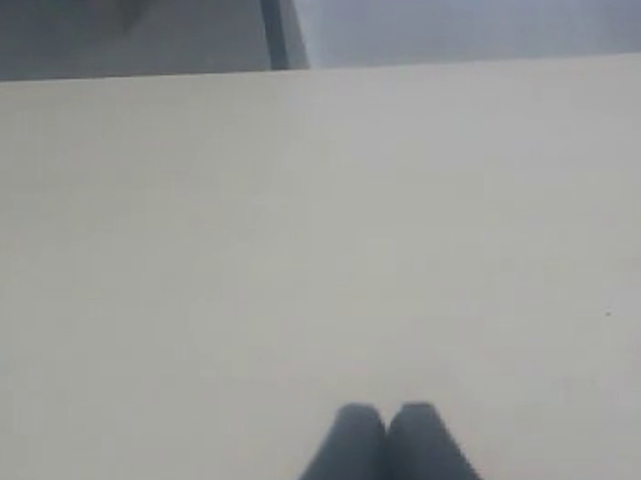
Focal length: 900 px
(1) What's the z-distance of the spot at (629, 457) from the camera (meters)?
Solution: 0.328 m
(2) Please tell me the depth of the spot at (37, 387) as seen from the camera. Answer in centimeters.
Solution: 40.2 cm
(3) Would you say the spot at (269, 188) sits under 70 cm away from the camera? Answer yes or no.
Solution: yes
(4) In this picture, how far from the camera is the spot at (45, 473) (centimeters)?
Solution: 35.9 cm
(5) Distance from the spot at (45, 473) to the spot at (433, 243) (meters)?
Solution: 0.210 m
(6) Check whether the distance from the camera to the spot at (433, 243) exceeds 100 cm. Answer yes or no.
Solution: no
